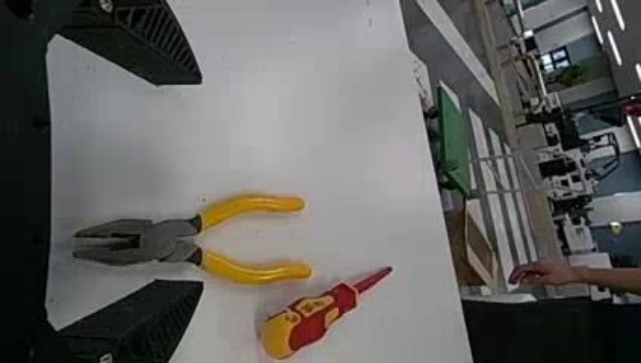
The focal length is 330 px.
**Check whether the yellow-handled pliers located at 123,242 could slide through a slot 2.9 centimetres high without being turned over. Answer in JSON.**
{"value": true}

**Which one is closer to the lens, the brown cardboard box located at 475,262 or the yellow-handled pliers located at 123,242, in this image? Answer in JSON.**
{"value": "yellow-handled pliers"}

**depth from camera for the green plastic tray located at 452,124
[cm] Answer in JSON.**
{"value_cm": 270.2}

